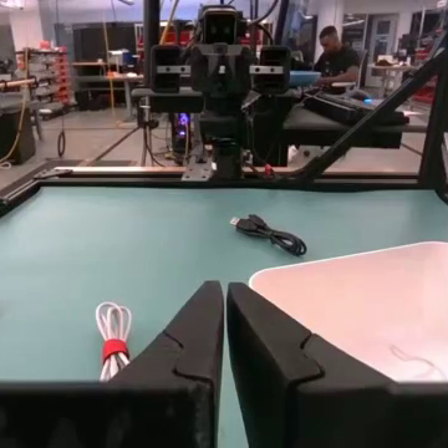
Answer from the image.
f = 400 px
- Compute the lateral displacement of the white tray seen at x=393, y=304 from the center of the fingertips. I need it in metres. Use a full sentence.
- The lateral move that lines the hand up with the white tray is 0.175 meters right.
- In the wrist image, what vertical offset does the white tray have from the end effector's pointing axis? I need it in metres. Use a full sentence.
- From the hand camera's perspective, the white tray is offset from the gripper centerline by 0.134 meters down.
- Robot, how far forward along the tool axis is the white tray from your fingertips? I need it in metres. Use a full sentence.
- The gripper's remaining advance to be level with the white tray is 0.223 meters.
